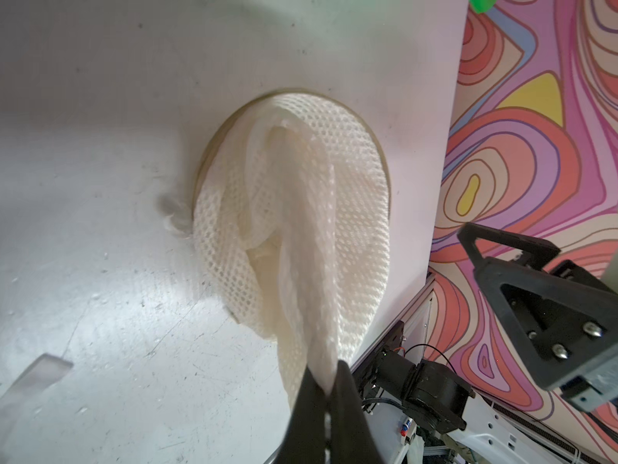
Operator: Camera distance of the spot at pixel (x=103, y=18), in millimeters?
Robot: ~126 millimeters
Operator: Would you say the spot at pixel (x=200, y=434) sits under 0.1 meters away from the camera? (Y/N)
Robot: N
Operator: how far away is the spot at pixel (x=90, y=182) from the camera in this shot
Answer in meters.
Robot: ~0.137 meters
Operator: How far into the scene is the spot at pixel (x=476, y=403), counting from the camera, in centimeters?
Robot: ~38.3 centimeters
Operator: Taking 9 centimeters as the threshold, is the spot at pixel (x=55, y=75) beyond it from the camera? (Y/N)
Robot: Y
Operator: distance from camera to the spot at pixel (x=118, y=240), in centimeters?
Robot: ~15.2 centimeters
